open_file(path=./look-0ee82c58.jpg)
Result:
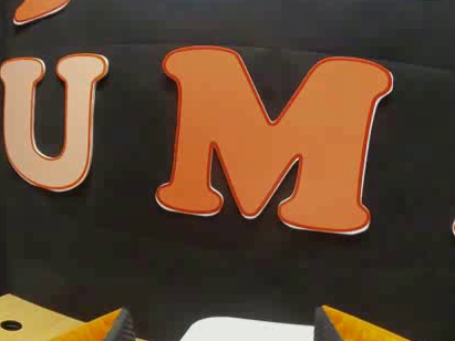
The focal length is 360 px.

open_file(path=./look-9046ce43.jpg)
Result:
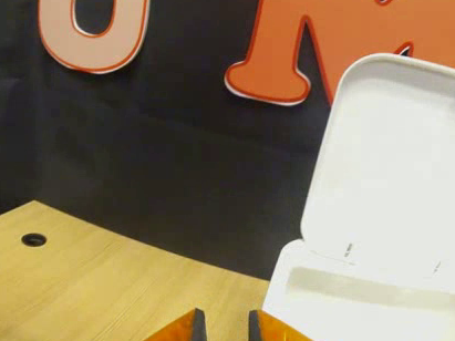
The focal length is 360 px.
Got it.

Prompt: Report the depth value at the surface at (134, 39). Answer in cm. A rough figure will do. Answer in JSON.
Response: {"estimate_cm": 48}

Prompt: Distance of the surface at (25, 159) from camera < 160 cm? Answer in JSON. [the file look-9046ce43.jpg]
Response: {"estimate": true}

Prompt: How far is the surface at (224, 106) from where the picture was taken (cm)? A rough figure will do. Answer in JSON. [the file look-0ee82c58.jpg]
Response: {"estimate_cm": 50}

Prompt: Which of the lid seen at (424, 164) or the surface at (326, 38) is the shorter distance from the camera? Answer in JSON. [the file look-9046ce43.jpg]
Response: {"estimate": "lid seen at (424, 164)"}

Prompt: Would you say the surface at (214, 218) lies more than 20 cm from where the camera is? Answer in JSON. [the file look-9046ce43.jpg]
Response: {"estimate": true}

